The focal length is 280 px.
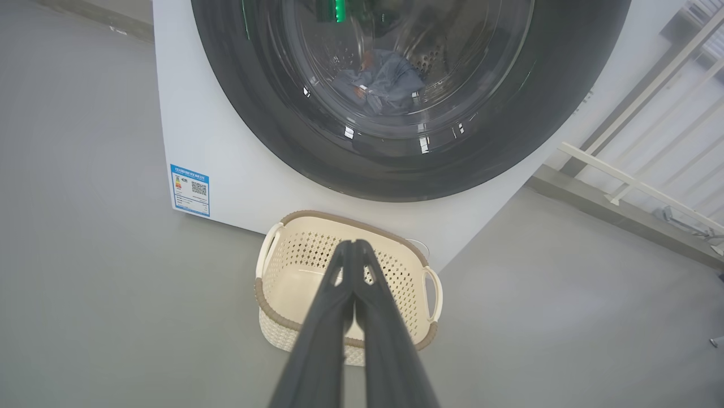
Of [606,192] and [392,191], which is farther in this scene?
[606,192]

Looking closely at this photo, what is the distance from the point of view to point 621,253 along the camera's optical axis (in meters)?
1.324

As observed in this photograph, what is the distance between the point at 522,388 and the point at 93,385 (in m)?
0.767

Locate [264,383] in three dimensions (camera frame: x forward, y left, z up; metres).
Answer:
(0.423, 0.157, -0.257)

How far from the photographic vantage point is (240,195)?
0.526 meters

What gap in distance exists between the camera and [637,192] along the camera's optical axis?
1.555 m

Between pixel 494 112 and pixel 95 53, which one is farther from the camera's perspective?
pixel 95 53

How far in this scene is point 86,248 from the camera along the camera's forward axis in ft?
1.506

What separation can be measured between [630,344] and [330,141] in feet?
3.664

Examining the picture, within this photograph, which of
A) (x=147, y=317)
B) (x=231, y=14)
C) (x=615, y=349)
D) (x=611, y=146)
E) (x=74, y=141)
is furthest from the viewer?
(x=611, y=146)

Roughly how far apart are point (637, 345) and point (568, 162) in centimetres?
104.2

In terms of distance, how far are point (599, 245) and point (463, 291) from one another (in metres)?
1.016

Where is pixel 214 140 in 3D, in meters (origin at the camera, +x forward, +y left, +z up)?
(0.450, 0.249, 0.128)

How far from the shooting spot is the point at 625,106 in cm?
128.1

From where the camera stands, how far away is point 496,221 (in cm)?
107.7

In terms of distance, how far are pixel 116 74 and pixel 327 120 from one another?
914mm

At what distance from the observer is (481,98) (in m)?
0.396

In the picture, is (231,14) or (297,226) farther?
(297,226)

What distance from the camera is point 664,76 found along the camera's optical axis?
1149 millimetres

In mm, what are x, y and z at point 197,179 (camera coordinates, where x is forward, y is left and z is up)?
(505, 311, 72)

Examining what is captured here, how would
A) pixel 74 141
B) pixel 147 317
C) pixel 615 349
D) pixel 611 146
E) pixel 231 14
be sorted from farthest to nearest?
1. pixel 611 146
2. pixel 615 349
3. pixel 74 141
4. pixel 147 317
5. pixel 231 14

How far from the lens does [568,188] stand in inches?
57.12

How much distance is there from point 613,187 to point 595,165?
0.259m
